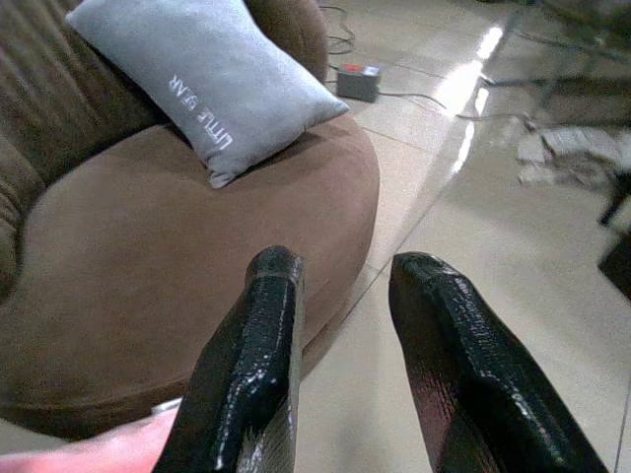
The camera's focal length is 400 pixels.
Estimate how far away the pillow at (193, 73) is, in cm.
62.8
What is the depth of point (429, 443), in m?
0.079
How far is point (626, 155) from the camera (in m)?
1.104
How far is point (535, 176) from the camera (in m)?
1.198
